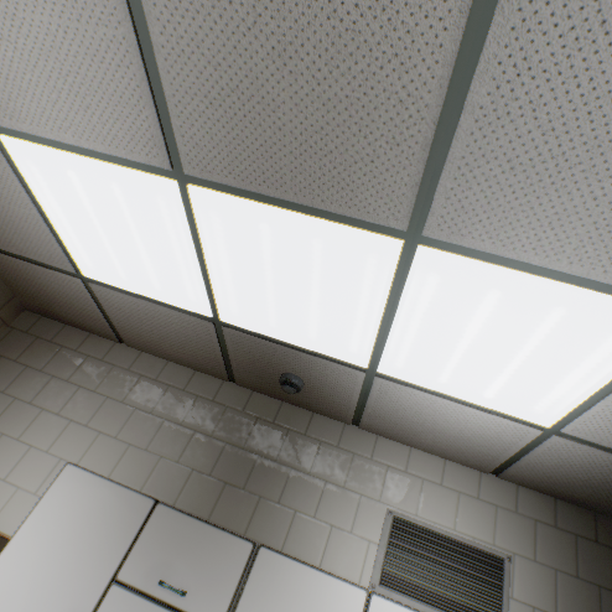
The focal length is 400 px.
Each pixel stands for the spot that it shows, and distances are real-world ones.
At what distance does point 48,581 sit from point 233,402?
1.45 m

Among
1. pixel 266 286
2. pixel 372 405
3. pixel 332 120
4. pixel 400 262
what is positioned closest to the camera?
pixel 332 120

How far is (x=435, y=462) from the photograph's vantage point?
2.73 metres

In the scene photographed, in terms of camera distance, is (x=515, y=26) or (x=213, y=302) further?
(x=213, y=302)

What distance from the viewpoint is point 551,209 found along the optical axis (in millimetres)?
1241

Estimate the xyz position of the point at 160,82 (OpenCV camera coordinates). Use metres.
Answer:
(-0.51, -0.78, 1.44)

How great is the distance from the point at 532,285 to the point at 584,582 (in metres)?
2.12

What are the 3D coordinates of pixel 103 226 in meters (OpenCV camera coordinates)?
(-1.08, -0.42, 2.17)

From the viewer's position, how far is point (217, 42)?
1256mm

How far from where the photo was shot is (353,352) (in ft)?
7.19

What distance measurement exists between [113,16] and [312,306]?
133 cm

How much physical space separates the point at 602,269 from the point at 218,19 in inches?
56.7

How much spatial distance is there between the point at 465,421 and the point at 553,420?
1.52ft

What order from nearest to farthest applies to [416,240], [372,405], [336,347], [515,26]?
[515,26] < [416,240] < [336,347] < [372,405]

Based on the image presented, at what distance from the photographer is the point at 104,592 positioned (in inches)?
74.0

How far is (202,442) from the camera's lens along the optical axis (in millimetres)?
2793

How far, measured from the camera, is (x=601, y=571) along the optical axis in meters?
2.32

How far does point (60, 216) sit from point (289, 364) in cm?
156

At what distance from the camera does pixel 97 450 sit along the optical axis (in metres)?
2.75

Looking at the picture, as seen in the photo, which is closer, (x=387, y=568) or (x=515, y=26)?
(x=515, y=26)

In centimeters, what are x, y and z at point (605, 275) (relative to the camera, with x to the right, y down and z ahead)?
(101, -10, 133)

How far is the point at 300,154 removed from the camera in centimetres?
142
